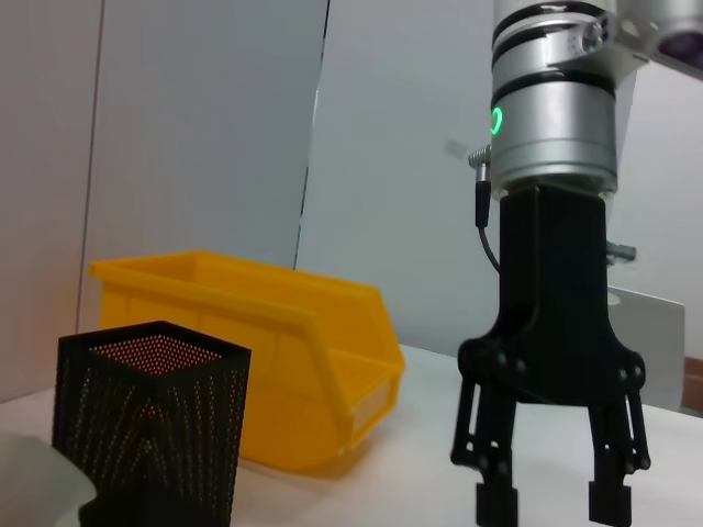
How far does the camera sit from the point at [214, 44]? -> 0.691 m.
How far is the point at [229, 401] located from the point at [558, 209]? -> 0.198 m.
What's the distance to the point at [202, 376] from the camera position? -> 0.342 m.
How far away does the point at [290, 348] sit from the point where this was shot? -> 0.454 m.
Hey, which is nearer the camera, the point at [692, 435] or the point at [558, 209]? -> The point at [558, 209].
distance from camera to the point at [229, 401]? -> 0.366 m.
If I'm looking through this camera, how far away is the point at [207, 90]? -> 0.693 m.
Can you estimate how far the point at [290, 348] is from the point at [214, 44]? -> 0.383 m.
